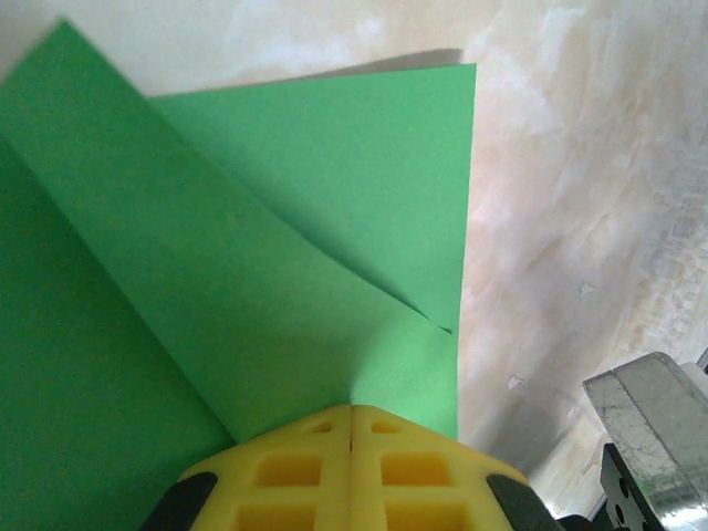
The image puts the spot at (652, 277) at a depth of 23.6 cm.
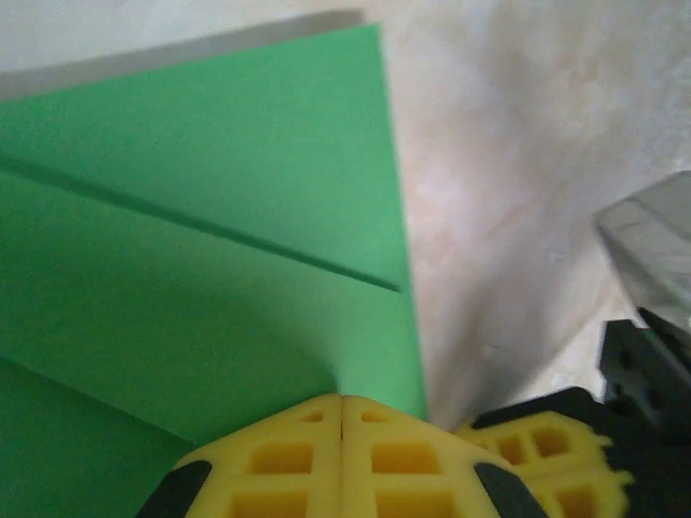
The image puts the spot at (396, 232) at a depth of 10.1 cm.
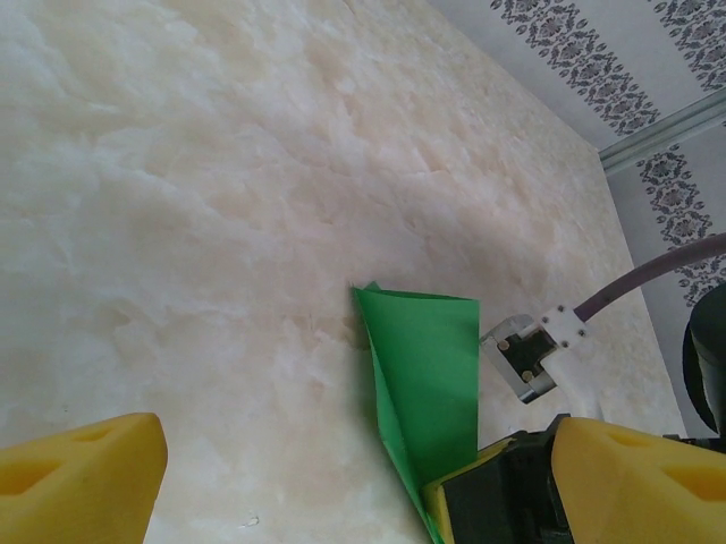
The image puts the spot at (106, 230) at a depth of 20.2 cm.
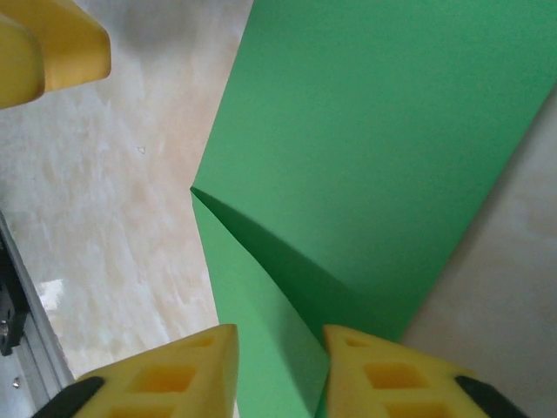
The image puts the spot at (319, 109) at a depth of 10.7 cm.
